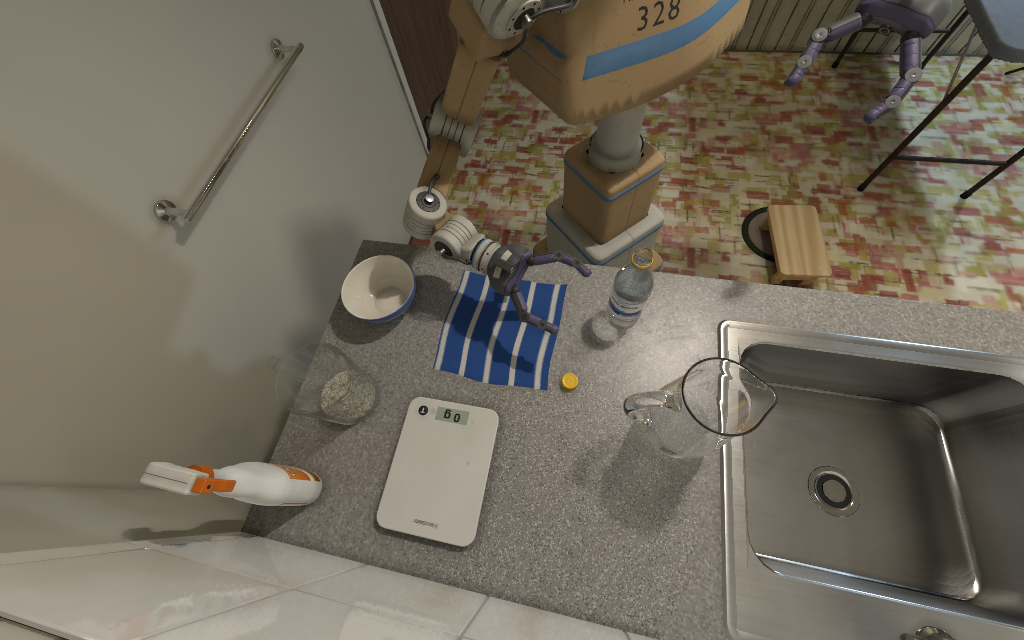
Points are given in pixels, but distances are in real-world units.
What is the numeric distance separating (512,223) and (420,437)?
1527 millimetres

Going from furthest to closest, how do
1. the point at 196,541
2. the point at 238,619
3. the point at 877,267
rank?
the point at 877,267
the point at 196,541
the point at 238,619

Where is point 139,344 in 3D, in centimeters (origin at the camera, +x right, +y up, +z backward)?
(-80.5, -5.3, -84.7)

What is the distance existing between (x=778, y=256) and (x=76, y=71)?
2141 mm

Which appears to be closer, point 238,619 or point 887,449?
point 238,619

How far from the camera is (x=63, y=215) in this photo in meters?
0.697

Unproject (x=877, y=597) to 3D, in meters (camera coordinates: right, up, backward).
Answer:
(0.519, -0.394, -0.557)

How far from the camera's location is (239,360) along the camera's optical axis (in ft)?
3.634

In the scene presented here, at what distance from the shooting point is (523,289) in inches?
32.38

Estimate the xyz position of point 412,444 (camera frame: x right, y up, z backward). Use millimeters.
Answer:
(-176, -220, -692)

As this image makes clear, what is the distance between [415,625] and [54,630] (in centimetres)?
28.4

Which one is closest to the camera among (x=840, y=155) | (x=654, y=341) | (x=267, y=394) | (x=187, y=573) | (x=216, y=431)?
(x=187, y=573)

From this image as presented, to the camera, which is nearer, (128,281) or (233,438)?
(128,281)

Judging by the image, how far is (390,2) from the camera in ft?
5.241

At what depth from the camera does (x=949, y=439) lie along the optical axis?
0.777m

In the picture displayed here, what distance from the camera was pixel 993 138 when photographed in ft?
6.494

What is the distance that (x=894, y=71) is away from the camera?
7.346 ft

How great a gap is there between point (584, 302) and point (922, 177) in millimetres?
2274

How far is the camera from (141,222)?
819mm

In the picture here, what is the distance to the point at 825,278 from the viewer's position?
5.727 ft

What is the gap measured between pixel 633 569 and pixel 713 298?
0.505 metres

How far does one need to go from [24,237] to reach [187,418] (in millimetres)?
503

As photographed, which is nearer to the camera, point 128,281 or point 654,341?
point 654,341
